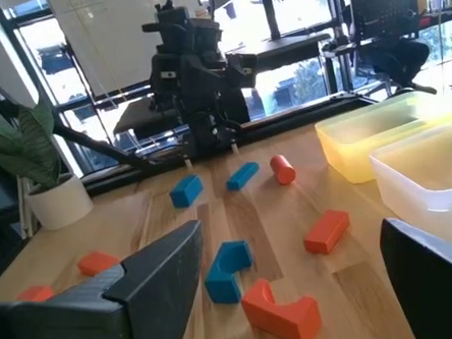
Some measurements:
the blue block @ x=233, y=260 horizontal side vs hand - left
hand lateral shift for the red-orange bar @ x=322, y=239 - right by 5.3 centimeters
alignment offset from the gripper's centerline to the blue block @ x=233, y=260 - left by 4.3 centimeters; down by 15.8 centimeters
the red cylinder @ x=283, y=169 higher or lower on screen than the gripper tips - higher
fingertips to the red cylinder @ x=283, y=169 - 41.4 centimeters
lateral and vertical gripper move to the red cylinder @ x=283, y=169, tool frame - right by 2.1 centimeters; down by 11.7 centimeters
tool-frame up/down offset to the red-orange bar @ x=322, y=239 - down by 13.3 centimeters
